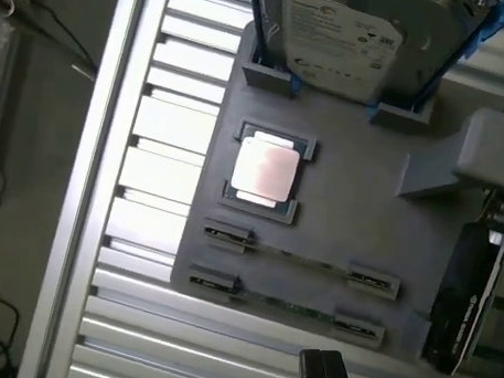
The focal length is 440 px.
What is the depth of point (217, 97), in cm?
32.7
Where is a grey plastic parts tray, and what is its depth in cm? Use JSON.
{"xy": [349, 254], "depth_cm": 32.1}
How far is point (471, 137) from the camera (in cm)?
18.3
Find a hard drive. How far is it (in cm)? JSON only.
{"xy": [368, 38], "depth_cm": 21.6}
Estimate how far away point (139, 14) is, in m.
0.329
